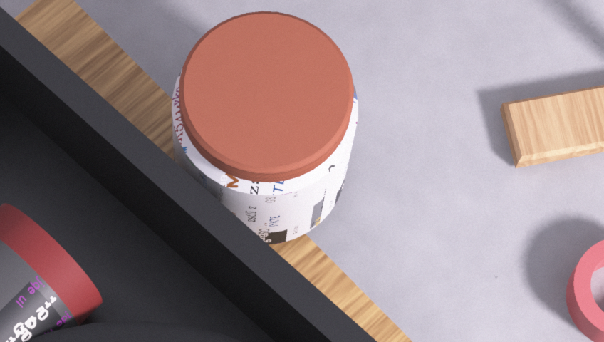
**Question:** Any idea how far the spot at <273, 284> is from the jar near <266, 121>?
**Answer:** 2.6 inches

**Question:** Any idea how far the spot at <523, 221> is from the spot at <91, 73>?
**Answer:** 8.3 inches

**Question:** Any idea how far the spot at <533, 270> is from the spot at <152, 13>?
**Answer:** 8.5 inches

**Question:** Any idea how far the spot at <470, 23> is from the spot at <357, 332>?
**Answer:** 7.8 inches

**Question:** Which has more distance from the camera: the spot at <152, 13> or the jar near <266, 121>?
**Answer:** the spot at <152, 13>

**Question:** Please tell me the depth of the spot at <273, 284> as seen from the camera.
**Answer:** 29.8 inches

